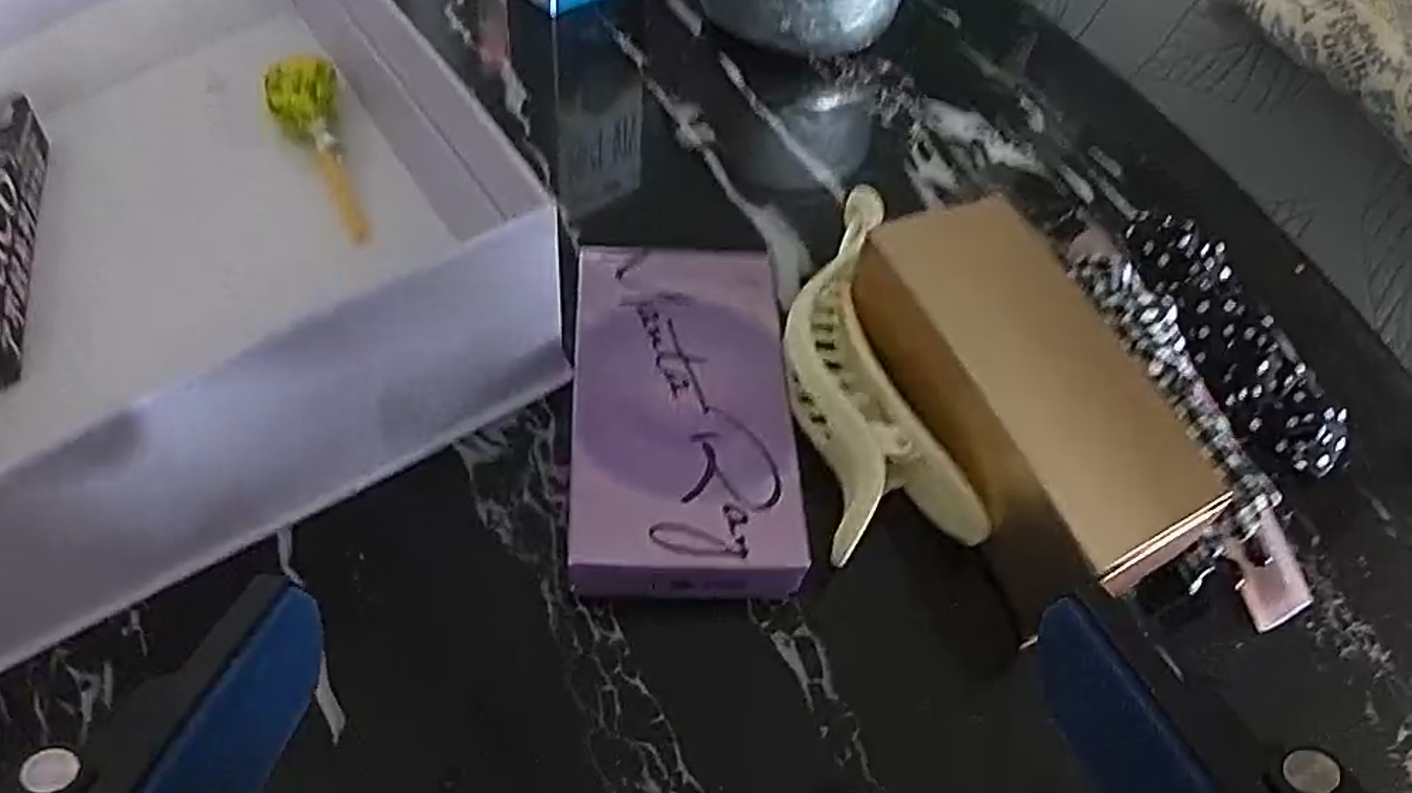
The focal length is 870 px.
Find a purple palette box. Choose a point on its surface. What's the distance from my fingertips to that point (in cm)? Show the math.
Where the fingertips would meet: at (668, 559), depth ≈ 13.1 cm
Purple palette box: at (685, 458), depth ≈ 18.7 cm
Ahead = object depth − fingertip depth = 18.7 − 13.1 = 5.6 cm
Right of the fingertips ≈ 0.4 cm
Down from the fingertips ≈ -0.8 cm
Straight-line distance = √(ahead² + right² + down²) = √(5.6² + 0.4² + (-0.8)²) = 5.7 cm
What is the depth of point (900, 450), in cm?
18.6
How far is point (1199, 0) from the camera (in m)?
0.427
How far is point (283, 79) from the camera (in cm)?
24.9
